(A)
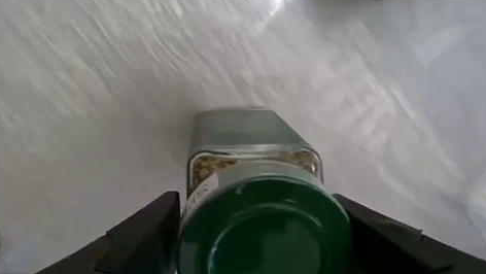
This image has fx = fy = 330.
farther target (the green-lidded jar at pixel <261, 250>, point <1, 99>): Point <1, 99>.
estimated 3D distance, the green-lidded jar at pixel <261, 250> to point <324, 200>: 1.9 cm.
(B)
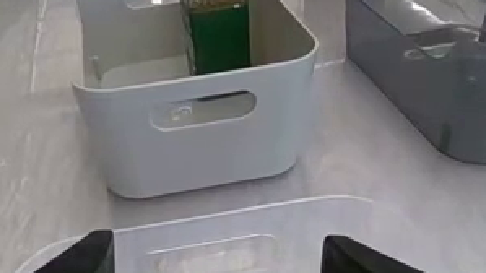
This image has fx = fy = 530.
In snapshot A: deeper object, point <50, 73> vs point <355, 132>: Point <355, 132>.
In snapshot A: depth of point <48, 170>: 17.7 cm.
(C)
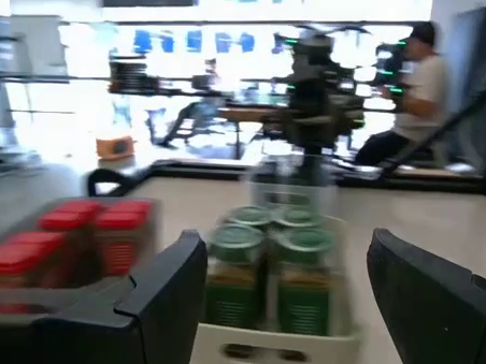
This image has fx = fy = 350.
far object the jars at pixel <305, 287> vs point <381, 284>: The jars at pixel <305, 287>.
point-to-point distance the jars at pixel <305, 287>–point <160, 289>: 19.7 cm.
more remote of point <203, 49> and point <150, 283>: Point <203, 49>.
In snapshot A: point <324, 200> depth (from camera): 7.9 cm.
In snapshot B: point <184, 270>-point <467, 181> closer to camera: Point <184, 270>.
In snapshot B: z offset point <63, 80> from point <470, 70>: 13.9 cm.
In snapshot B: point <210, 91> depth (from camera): 27.8 cm.
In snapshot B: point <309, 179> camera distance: 34.2 cm.
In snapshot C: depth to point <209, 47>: 299.7 cm.
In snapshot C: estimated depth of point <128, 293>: 6.6 cm.
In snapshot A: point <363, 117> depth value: 19.0 cm.
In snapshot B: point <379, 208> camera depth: 32.0 cm.
